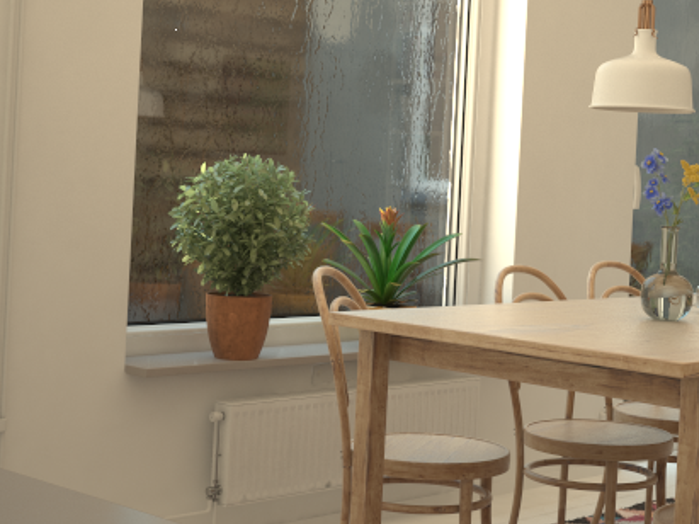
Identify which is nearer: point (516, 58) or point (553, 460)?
point (553, 460)

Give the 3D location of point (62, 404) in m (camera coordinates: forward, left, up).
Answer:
(3.83, 0.71, -0.35)

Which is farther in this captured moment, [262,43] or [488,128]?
[488,128]

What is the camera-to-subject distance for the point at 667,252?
3.36 meters

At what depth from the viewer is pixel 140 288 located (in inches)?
165

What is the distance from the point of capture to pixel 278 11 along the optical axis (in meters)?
4.45

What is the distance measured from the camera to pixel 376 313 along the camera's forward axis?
10.6ft

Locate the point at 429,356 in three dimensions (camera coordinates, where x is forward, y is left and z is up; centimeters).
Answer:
(320, -17, -20)

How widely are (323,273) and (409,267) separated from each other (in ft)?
2.88

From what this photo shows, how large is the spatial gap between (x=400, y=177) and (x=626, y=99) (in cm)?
179

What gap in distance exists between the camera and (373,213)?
479 centimetres

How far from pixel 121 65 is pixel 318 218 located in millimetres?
974

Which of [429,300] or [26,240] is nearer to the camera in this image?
[26,240]

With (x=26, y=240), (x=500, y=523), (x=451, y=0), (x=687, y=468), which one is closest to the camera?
(x=687, y=468)

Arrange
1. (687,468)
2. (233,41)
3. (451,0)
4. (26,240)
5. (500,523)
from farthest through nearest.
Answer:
1. (451,0)
2. (500,523)
3. (233,41)
4. (26,240)
5. (687,468)

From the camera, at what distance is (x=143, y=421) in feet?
13.2

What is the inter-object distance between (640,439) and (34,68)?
175 cm

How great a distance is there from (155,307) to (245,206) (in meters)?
0.44

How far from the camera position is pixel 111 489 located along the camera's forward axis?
13.0 feet

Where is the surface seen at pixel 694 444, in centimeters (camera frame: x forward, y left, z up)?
(268, -62, -33)

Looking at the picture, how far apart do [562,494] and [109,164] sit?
4.85ft

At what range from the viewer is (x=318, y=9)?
4556mm

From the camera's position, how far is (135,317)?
165 inches
